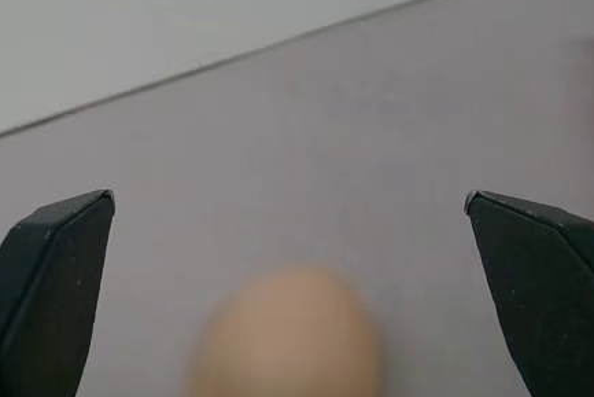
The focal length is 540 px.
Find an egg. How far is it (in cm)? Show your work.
Position in the image: (284, 375)
Endpoints: (188, 381), (379, 381)
Size in the image = 379 - 188 = 191 px
Real size ~ 4.1 cm
Distance from the camera = focal length * real size / size in the image = 540 * 4.1 / 191 = 11.6 cm
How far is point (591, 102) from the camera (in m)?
0.19
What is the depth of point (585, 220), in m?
0.08
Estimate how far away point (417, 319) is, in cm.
14.1
